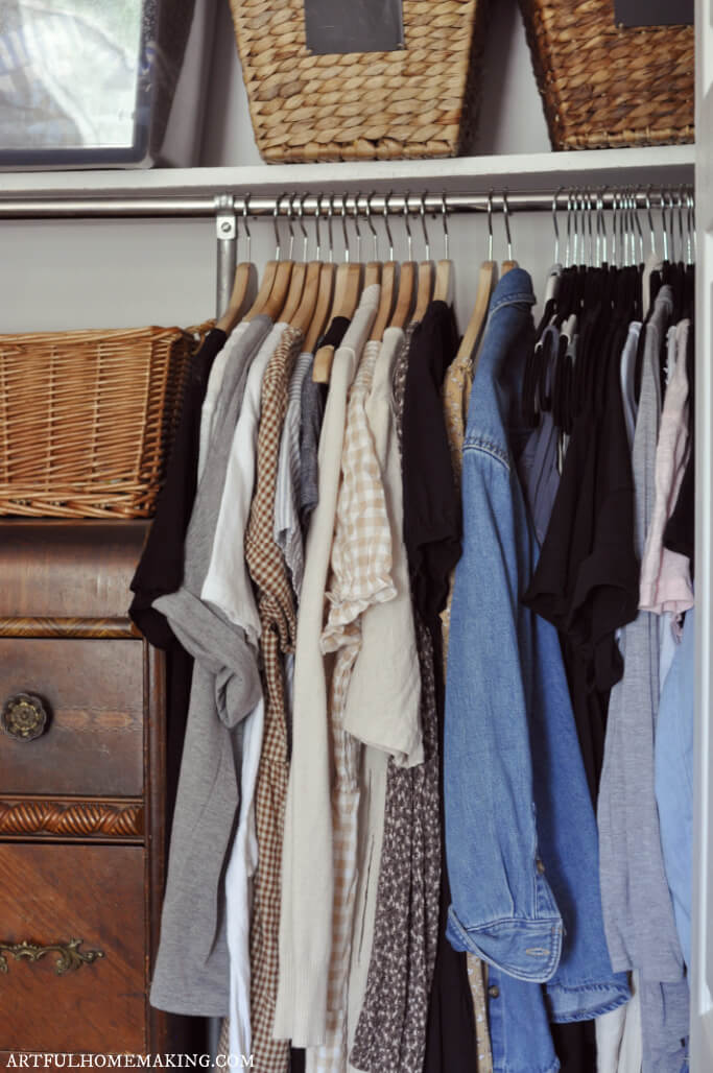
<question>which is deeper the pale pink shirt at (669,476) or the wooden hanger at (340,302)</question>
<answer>the wooden hanger</answer>
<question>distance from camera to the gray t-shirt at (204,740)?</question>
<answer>1.72 metres</answer>
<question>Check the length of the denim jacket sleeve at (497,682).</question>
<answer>0.69 metres</answer>
